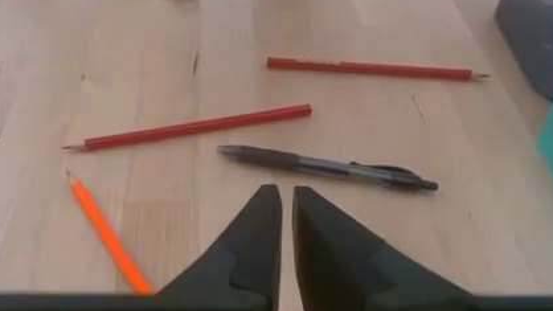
Q: What is the depth value of point [195, 221]?
Options: 14 cm | 8 cm | 26 cm
A: 26 cm
Q: Give an estimate of the distance between point [195, 221] and point [36, 241].
Options: 9 cm | 5 cm
A: 9 cm
Q: how far away is point [484, 175] from the camera in this shot
Options: 125 cm | 29 cm | 61 cm
A: 29 cm
Q: Checking: how far is point [360, 191] from point [474, 179]?
Options: 31 cm | 8 cm | 16 cm | 4 cm
A: 8 cm
Q: Depth to point [360, 191], please.
Options: 28 cm | 15 cm
A: 28 cm
Q: distance from camera to point [64, 211]?
Options: 26 cm | 17 cm
A: 26 cm
Q: How far is point [450, 252] from where the picture was taken?
Options: 26 cm | 57 cm | 39 cm
A: 26 cm
Q: Which one is more in the foreground, point [474, 179] or point [36, 241]?
Options: point [474, 179] | point [36, 241]
A: point [36, 241]
